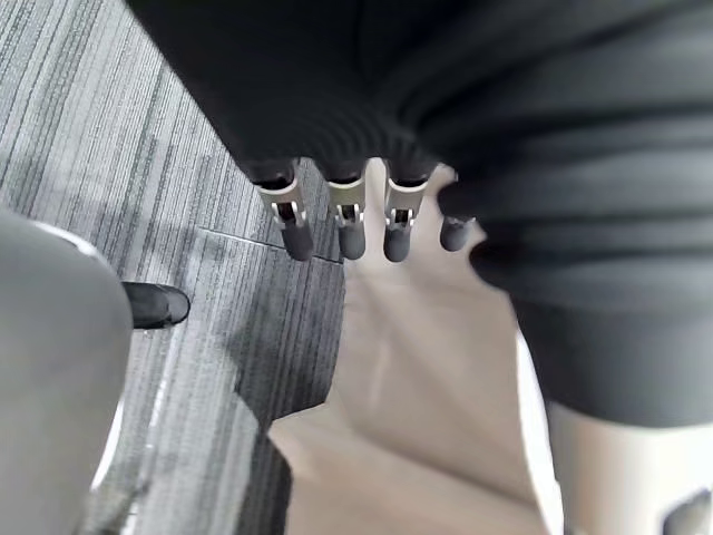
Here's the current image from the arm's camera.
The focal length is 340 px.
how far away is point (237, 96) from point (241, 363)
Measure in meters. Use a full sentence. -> distance from point (241, 363) to point (237, 96) is roughly 0.550 m
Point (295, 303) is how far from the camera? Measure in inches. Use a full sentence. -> Along the camera's viewing axis, point (295, 303) is 23.7 in out.
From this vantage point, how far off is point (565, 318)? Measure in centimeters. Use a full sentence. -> The z-distance from the camera to point (565, 318) is 6.3 cm.
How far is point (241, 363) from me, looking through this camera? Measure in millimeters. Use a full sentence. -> The range from the camera to point (241, 363) is 558 mm.
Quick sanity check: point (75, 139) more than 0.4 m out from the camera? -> yes
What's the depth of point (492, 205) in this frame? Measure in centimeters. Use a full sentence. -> In this image, the depth of point (492, 205) is roughly 6.0 cm.
